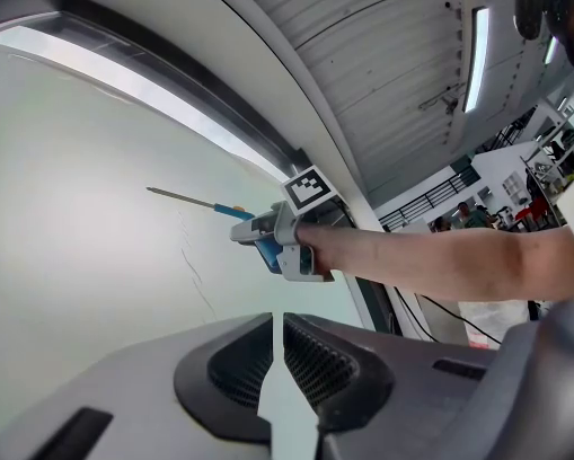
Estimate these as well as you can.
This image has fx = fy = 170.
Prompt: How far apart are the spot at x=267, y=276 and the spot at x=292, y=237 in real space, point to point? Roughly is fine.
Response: Approximately 18 cm.

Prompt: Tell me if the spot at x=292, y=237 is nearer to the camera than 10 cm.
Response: no

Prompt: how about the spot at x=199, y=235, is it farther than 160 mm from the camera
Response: yes

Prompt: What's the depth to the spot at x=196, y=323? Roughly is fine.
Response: Its depth is about 20 cm.

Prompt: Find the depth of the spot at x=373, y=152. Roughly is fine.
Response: That's 205 cm.

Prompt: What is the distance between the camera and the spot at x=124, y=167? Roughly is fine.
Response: 20 cm from the camera.

